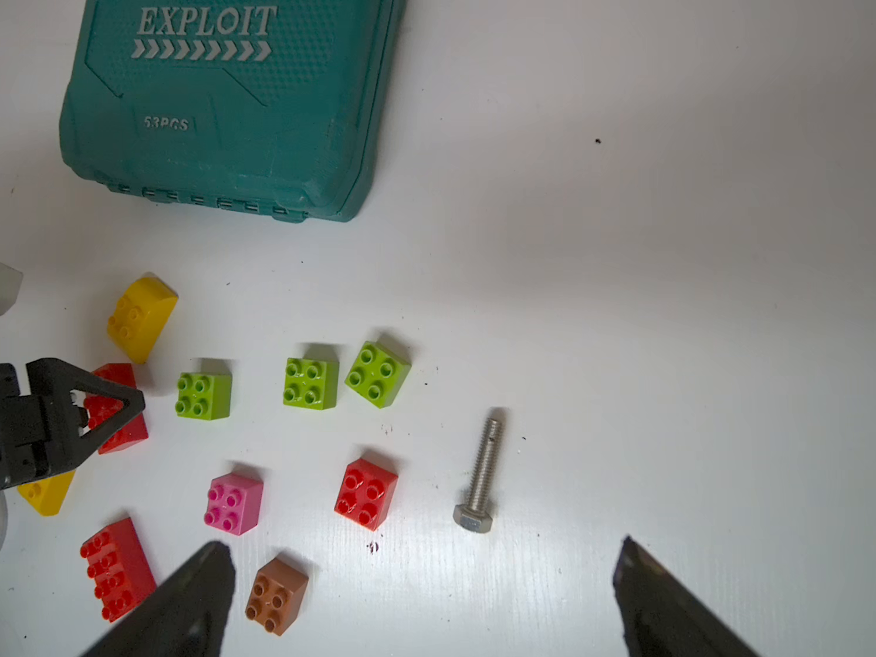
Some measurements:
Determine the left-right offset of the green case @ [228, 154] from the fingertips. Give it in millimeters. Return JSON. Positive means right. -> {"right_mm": -131}
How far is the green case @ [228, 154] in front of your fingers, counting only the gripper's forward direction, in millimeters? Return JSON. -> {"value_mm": 223}
